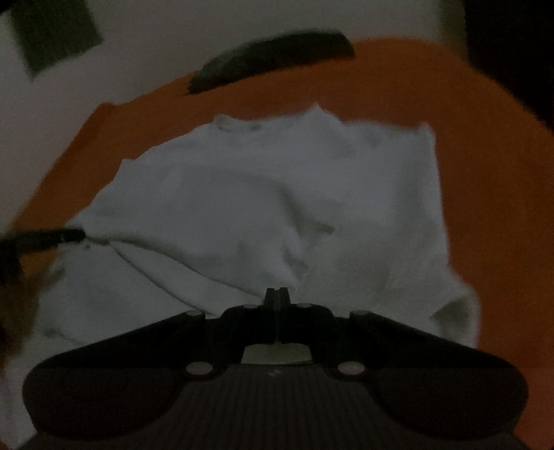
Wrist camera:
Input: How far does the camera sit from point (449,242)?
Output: 0.168 meters
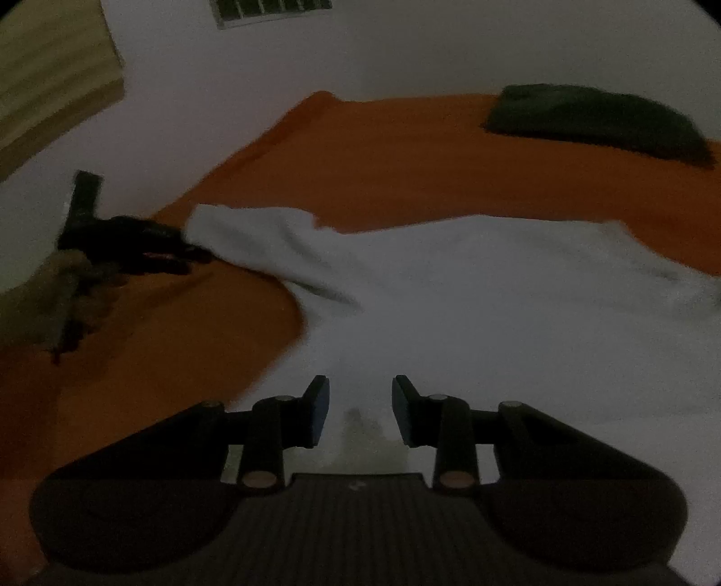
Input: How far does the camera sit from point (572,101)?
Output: 0.501 meters
